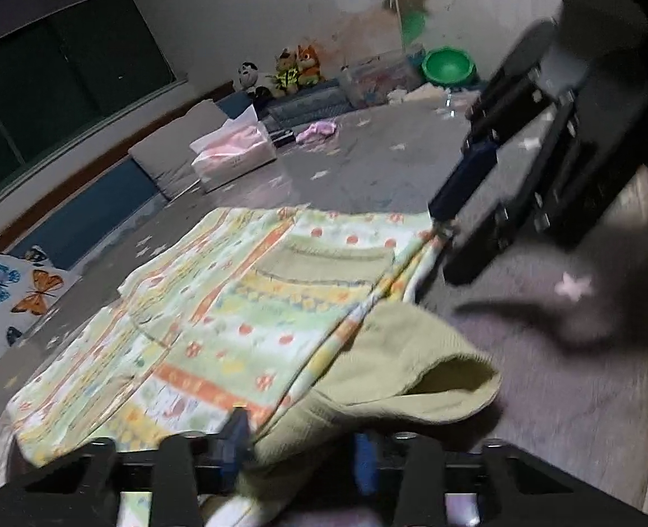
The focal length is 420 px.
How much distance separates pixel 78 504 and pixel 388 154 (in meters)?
0.437

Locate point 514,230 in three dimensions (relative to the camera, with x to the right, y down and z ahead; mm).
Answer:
(82, -16, 165)

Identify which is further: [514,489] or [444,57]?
[444,57]

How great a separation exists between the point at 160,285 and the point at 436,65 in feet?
6.077

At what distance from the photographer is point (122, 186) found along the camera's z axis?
1.854m

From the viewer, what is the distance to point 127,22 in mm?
2576

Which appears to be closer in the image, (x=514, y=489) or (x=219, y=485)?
(x=514, y=489)

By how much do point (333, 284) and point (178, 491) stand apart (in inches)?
7.46

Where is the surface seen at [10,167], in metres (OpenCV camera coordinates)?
(-1.952, -0.680, 2.033)

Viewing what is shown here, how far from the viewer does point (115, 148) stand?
87.27 inches

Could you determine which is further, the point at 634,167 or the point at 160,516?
the point at 634,167

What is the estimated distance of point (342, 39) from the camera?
2.087 m

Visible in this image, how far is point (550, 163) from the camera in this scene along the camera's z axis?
0.148 m

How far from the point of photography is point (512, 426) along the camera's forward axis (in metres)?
0.141

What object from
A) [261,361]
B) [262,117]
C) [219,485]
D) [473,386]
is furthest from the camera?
[262,117]

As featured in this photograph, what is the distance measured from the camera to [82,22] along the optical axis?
2.286m

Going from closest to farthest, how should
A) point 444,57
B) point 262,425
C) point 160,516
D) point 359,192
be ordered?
1. point 160,516
2. point 262,425
3. point 359,192
4. point 444,57

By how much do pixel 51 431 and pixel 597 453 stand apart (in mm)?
353

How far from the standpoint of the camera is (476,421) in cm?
14.9

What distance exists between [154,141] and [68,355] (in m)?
1.825

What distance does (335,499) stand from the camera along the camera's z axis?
14.5cm

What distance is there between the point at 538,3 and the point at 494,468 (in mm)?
1999

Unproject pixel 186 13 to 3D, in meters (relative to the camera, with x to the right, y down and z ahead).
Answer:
(-0.932, -1.814, 2.460)
